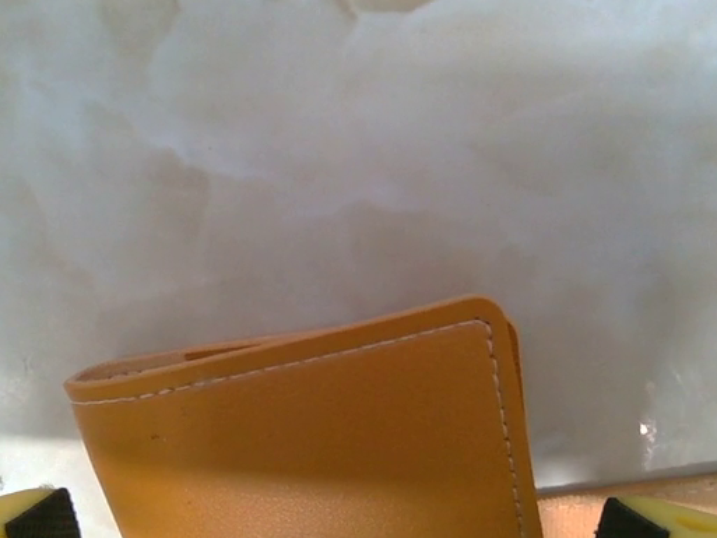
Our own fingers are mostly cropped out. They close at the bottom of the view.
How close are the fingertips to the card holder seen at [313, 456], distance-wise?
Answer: roughly 15 millimeters
